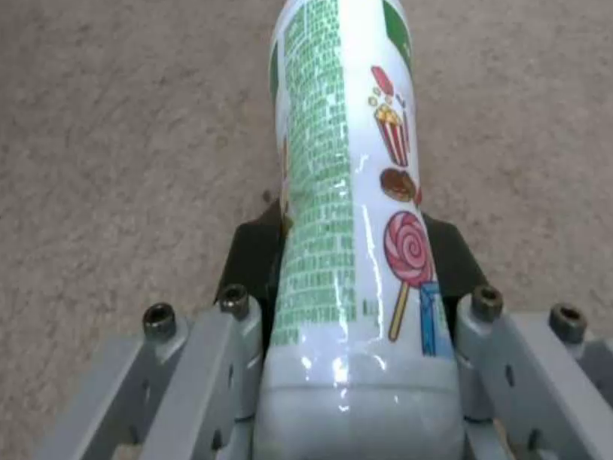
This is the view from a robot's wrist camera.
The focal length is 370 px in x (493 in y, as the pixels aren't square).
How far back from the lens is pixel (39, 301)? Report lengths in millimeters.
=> Pixel (39, 301) sits about 129 mm away.
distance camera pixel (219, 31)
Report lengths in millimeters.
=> About 172 mm from the camera.
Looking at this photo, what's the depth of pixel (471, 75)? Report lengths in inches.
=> Its depth is about 7.0 in.
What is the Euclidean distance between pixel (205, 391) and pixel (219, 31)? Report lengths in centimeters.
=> I get 14.3 cm.
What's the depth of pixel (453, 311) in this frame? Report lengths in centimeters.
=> Somewhere near 9.2 cm.
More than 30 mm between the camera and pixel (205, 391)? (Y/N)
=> Y
